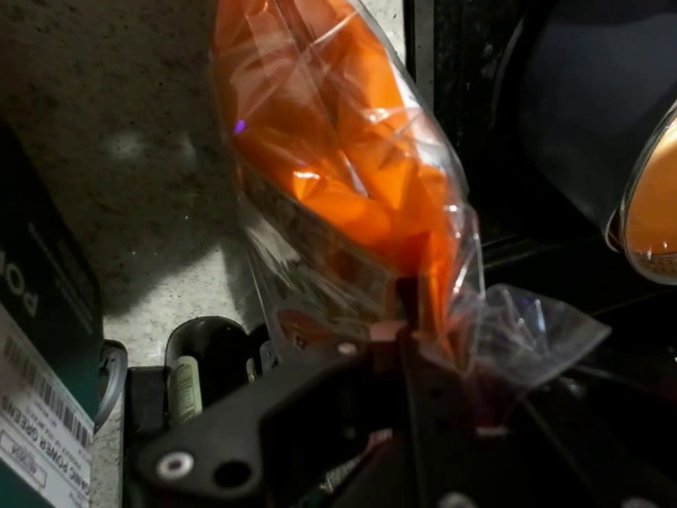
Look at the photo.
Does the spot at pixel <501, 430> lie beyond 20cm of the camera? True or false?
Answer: False.
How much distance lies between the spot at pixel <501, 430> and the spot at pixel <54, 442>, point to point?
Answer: 27.3cm.
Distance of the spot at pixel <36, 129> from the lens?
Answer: 35.4cm.
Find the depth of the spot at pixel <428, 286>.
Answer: 14.1cm.
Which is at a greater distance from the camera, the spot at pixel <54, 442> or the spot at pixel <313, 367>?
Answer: The spot at pixel <54, 442>.
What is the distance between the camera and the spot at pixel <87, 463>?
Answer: 31.8cm.
